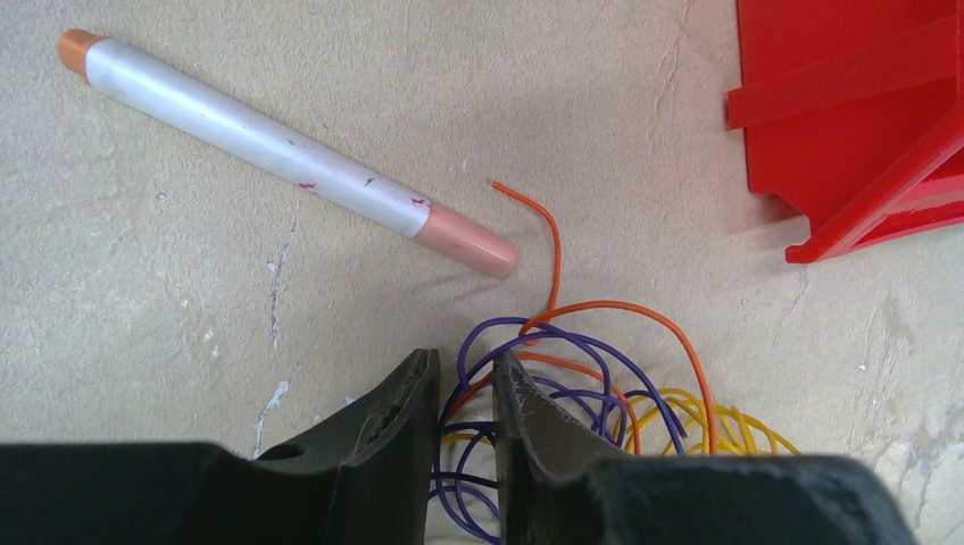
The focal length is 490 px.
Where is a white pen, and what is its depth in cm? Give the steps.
Pixel: (284, 153)
Opposite edges: (277, 175), (297, 132)
Apparent size = √((297 − 277)² + (175 − 132)²) = 47 px
Physical size ≈ 1.3 cm
Depth = focal length × physical size / apparent size = 490 × 1.3 / 47 = 13.6 cm
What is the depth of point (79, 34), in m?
0.111
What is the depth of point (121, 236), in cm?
12.4
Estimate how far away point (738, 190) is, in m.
0.189
